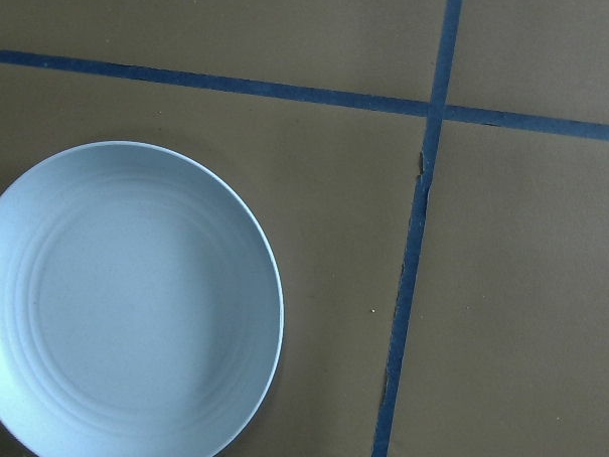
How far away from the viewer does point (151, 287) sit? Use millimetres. 336mm
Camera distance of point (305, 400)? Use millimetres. 328mm
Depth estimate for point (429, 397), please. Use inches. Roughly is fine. 12in
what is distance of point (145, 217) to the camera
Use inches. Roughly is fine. 13in
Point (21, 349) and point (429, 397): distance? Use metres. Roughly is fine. 0.29m
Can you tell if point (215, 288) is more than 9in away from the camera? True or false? True
